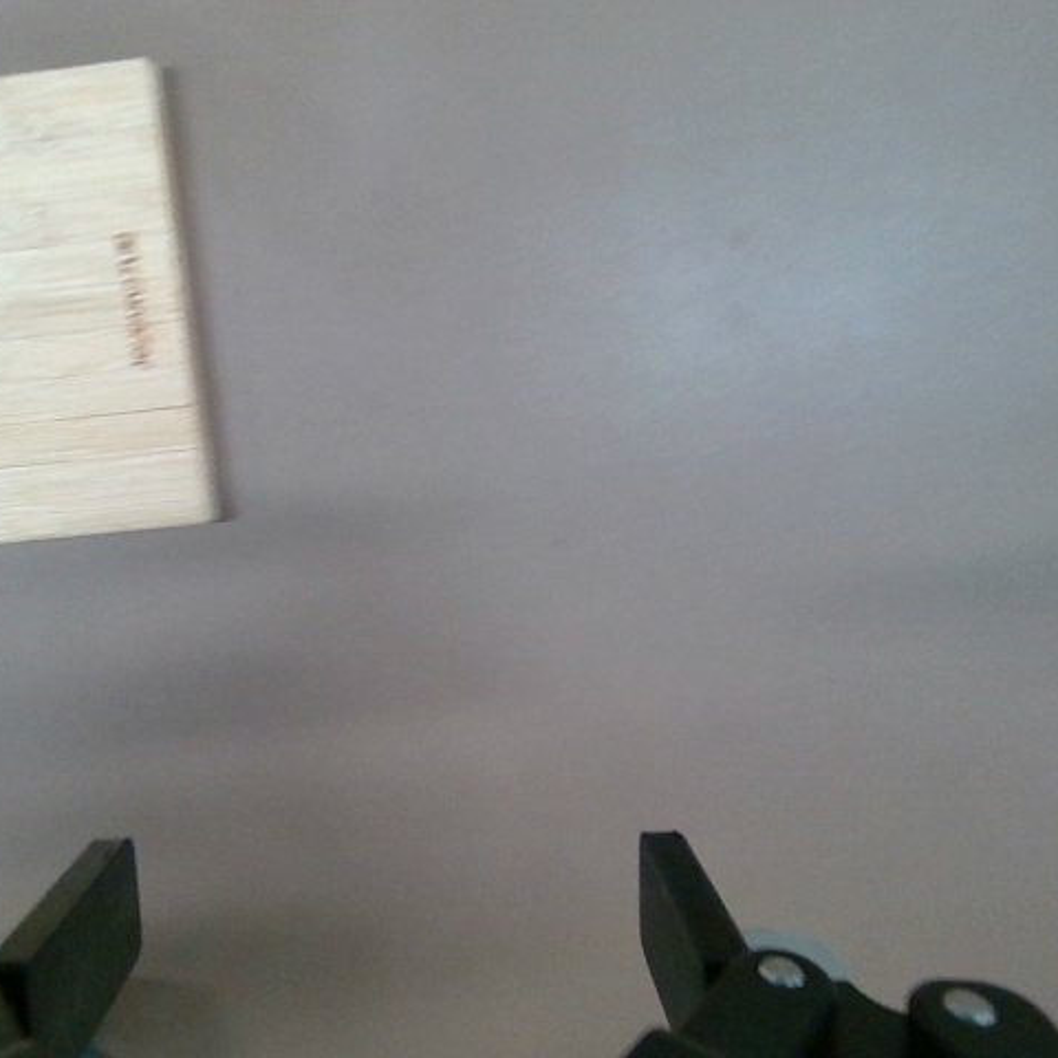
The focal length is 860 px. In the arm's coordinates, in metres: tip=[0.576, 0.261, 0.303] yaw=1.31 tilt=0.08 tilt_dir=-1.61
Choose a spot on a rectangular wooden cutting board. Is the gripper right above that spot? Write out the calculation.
Rectangular wooden cutting board: at (27, 417)
Spot straight below the gripper: (466, 566)
Gap right in the image ~ -0.228 m
Gap up in the image ~ 0.083 m
Image right, in the arm's axes = (cos(yaw), sin(yaw)) = (cos(1.31), sin(1.31)) = (0.258, 0.966)
Image up, in the arm's axes = (-sin(yaw), cos(yaw)) = (-0.966, 0.258)
Move = gap right * image right + gap up * image up = -0.228 * (0.258, 0.966) + 0.083 * (-0.966, 0.258) = (-0.139, -0.199) m
Target = tip + move = (0.576, 0.261) + (-0.139, -0.199) = (0.437, 0.062) m
Distance to move = sqrt((-0.139)**2 + (-0.199)**2) = 0.243 m
Lined up (within 0.02 m)? 0.243 >= 0.02, so no
